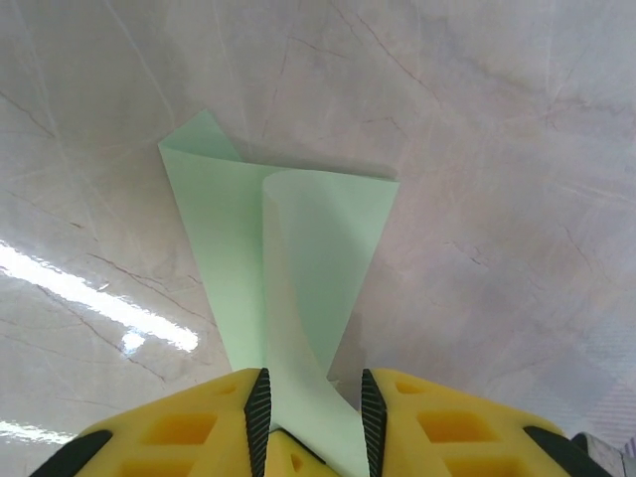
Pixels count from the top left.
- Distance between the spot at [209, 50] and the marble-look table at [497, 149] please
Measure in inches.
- 4.6 inches
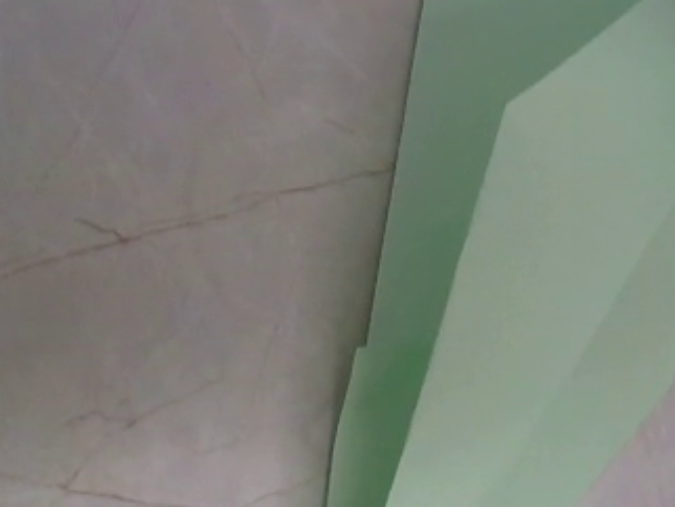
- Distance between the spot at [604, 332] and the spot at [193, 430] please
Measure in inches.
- 4.0 inches
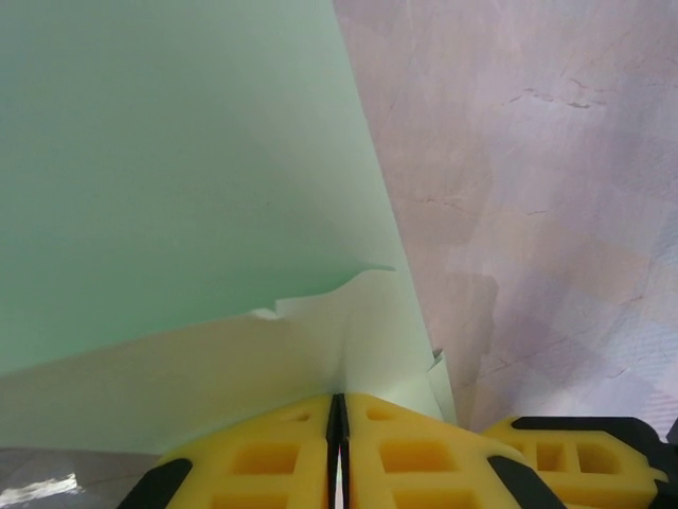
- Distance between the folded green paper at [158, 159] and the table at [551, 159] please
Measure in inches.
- 3.6 inches
